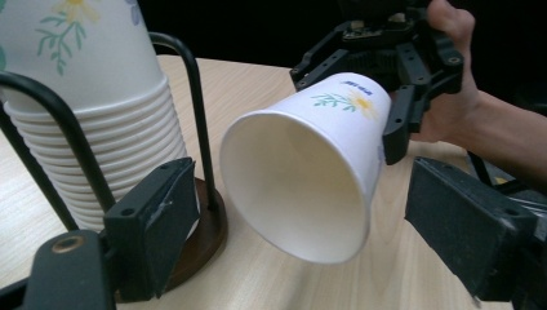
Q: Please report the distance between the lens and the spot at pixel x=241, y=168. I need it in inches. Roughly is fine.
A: ~5 inches
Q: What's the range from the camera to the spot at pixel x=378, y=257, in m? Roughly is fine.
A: ~0.19 meters
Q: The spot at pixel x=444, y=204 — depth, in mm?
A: ~69 millimeters
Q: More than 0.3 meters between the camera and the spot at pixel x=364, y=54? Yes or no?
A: no
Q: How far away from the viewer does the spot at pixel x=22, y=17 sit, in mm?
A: ~98 millimeters
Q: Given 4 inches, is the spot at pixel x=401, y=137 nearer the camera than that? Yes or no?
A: no
